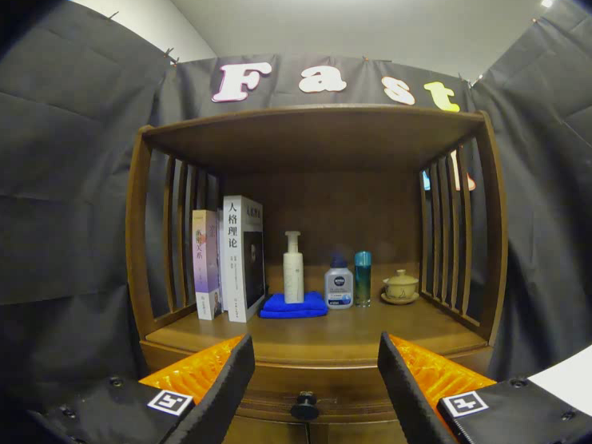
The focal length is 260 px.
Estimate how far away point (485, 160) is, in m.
0.33
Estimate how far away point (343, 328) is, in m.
0.43
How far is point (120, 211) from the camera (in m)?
0.76
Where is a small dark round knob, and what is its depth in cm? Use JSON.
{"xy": [304, 410], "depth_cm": 26.7}
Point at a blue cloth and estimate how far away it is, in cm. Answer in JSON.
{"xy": [307, 309], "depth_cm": 49.7}
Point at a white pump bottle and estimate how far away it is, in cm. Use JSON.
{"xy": [294, 257], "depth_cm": 55.9}
